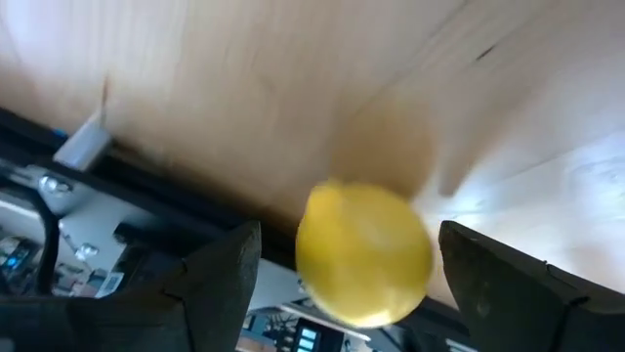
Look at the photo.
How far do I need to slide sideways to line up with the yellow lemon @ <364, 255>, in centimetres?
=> 0.4 centimetres to the right
